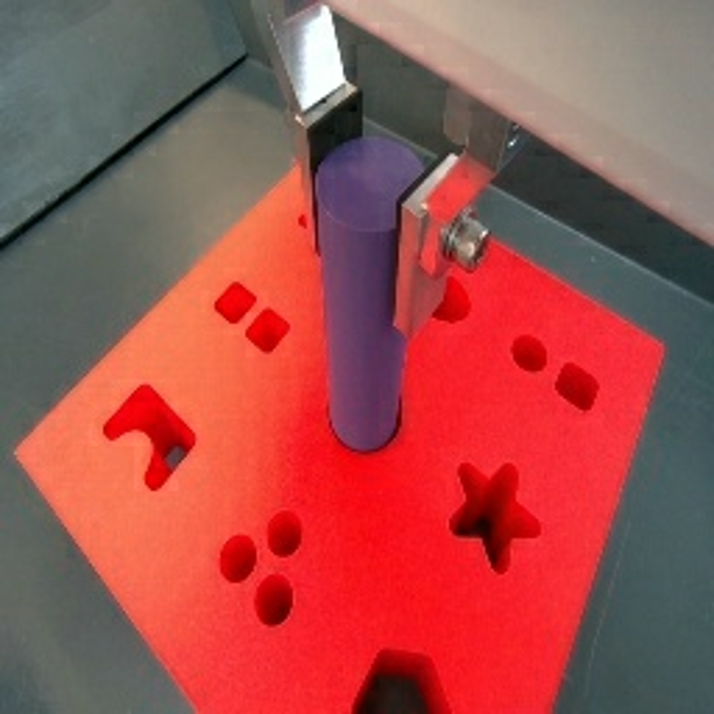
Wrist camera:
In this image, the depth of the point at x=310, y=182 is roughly 0.135 meters.
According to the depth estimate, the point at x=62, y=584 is 0.219 meters from the camera.
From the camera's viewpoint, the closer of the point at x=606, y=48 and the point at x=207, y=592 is the point at x=606, y=48.
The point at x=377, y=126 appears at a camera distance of 0.397 meters.
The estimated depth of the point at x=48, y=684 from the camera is 0.199 meters.
